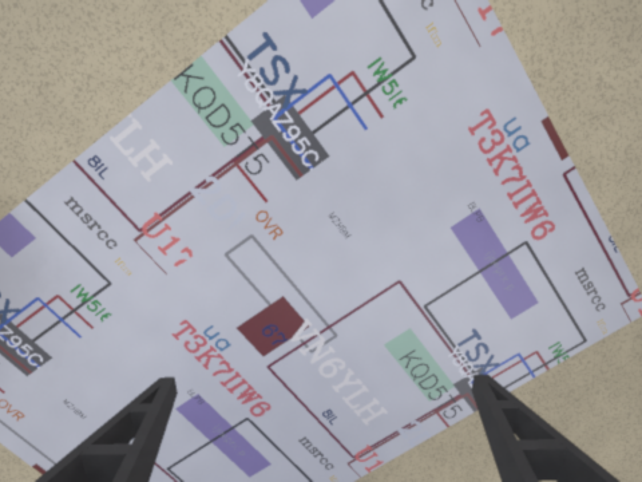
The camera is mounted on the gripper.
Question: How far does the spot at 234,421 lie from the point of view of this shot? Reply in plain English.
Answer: I'd say 9.4 inches.

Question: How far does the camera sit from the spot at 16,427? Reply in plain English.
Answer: The depth is 9.3 inches.

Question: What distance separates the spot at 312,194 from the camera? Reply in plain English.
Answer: About 7.8 inches.

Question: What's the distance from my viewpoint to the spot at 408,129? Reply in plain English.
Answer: Estimated at 7.4 inches.

